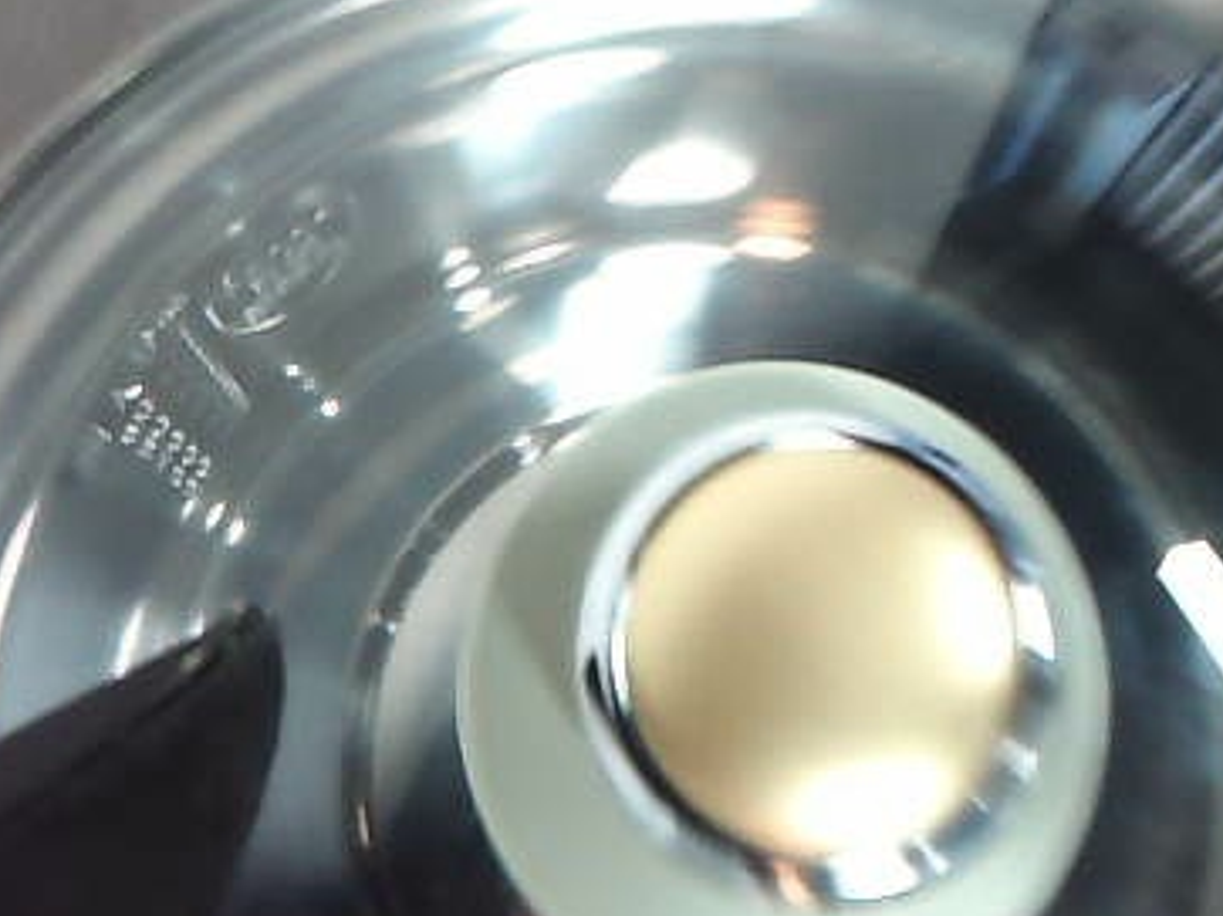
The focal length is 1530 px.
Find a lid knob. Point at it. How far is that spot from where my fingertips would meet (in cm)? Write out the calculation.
Where the fingertips would meet: at (798, 649), depth ≈ 13.3 cm
Lid knob: at (792, 681), depth ≈ 14.5 cm
Ahead = object depth - fingertip depth = 14.5 - 13.3 = 1.2 cm
Right of the fingertips ≈ -0.1 cm
Down from the fingertips ≈ 0.6 cm
Total distance = sqrt(ahead^2 + right^2 + down^2) = sqrt(1.2^2 + (-0.1)^2 + 0.6^2) = 1.3 cm
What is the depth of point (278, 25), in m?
0.215
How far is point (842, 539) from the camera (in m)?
0.151
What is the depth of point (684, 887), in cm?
15.6
